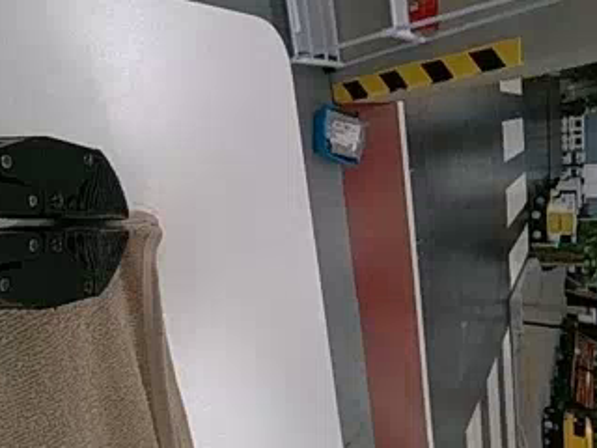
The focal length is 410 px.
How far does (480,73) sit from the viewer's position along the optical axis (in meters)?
1.715

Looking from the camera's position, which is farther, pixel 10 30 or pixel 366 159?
pixel 366 159

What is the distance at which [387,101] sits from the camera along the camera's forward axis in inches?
96.55

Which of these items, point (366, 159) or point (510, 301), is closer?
point (366, 159)

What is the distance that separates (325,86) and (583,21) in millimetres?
986

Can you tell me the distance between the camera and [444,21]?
64.13 inches

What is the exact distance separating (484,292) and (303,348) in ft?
15.651

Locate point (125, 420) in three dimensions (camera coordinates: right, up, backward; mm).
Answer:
(-101, -116, -228)

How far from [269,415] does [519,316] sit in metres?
6.673

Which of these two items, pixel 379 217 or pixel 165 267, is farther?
pixel 379 217

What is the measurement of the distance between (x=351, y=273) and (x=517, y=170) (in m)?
5.601

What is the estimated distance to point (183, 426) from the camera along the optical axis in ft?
0.863

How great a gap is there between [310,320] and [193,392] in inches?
5.89

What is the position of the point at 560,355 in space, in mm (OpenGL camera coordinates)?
(5929, -2995, -9677)

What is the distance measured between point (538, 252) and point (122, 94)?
28.262ft

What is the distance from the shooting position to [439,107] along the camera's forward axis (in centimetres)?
349.5

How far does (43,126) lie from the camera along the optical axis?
0.198 metres

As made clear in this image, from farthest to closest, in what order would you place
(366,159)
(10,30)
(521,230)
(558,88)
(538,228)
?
(558,88) → (538,228) → (521,230) → (366,159) → (10,30)

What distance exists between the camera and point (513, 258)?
20.405 ft

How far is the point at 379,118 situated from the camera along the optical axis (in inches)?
97.83

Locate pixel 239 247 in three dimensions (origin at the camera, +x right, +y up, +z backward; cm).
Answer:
(-4.7, -1.8, -31.8)

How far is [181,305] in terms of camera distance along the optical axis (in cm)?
27.0

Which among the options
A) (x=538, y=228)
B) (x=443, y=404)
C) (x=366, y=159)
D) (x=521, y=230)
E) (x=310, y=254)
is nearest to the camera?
(x=310, y=254)
